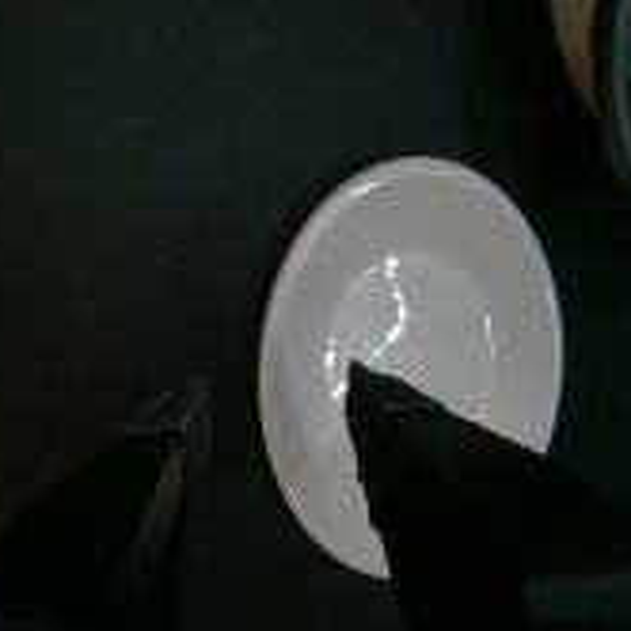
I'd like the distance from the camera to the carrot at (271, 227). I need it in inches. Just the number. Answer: not in this picture
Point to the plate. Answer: (416, 313)
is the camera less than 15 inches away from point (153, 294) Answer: yes
